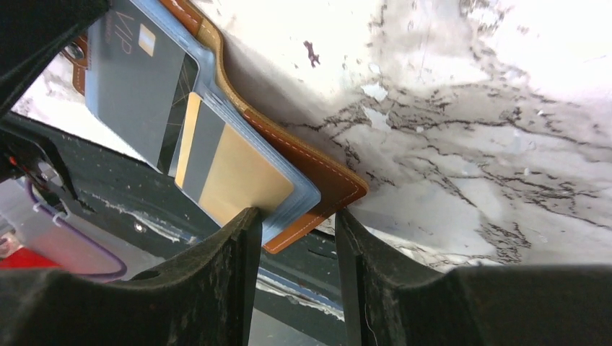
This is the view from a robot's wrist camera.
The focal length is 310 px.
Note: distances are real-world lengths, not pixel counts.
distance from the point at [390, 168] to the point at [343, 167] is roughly 0.8 in
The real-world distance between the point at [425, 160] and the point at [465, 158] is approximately 0.5 in.
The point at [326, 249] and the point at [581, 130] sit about 4.9 in from each other.
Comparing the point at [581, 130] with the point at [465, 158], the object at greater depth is the point at [465, 158].
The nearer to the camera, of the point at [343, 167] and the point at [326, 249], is the point at [343, 167].
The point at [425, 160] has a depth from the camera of 4.5 in.
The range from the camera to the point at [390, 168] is 4.9 in.
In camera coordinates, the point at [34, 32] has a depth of 4.6 in.
